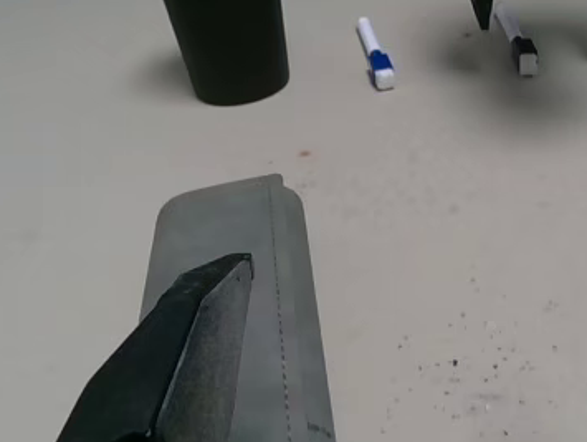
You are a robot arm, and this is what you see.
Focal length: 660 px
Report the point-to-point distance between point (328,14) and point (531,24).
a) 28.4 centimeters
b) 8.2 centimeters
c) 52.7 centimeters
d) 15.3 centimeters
d
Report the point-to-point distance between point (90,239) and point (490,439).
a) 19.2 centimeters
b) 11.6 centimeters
a
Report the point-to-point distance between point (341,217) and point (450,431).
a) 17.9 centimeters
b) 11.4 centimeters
b
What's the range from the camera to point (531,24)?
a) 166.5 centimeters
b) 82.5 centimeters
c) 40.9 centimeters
c
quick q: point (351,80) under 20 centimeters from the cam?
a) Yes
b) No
b
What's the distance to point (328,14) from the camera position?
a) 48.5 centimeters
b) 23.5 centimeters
a
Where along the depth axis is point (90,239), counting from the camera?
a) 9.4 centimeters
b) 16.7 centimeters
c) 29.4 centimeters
c
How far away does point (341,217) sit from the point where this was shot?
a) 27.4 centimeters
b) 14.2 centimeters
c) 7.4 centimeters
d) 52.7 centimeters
a
